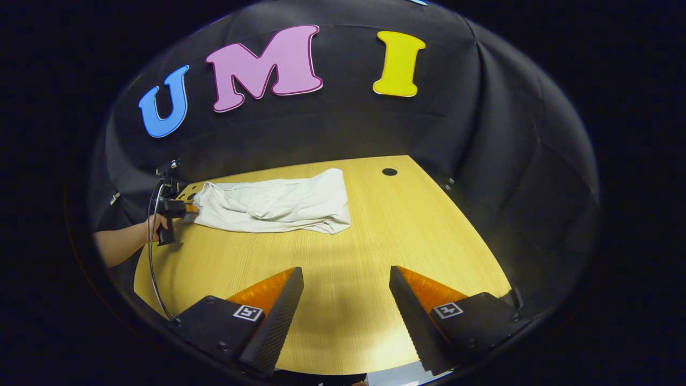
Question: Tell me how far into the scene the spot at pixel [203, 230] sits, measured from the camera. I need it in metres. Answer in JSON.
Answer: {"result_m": 0.412}

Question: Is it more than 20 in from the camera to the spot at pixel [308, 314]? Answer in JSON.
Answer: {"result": false}

